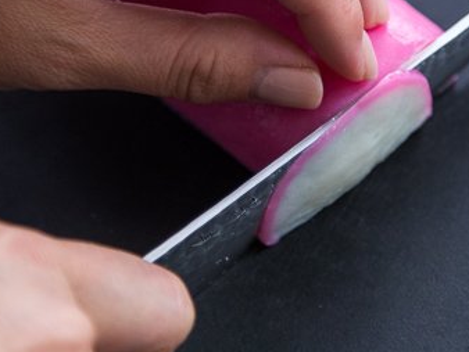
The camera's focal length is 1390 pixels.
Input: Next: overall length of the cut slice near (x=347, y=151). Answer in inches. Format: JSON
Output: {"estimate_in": 2.2}
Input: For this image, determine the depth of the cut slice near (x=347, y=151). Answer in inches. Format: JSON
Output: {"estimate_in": 13.3}
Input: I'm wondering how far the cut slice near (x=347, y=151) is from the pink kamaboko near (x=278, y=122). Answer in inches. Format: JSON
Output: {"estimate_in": 0.7}
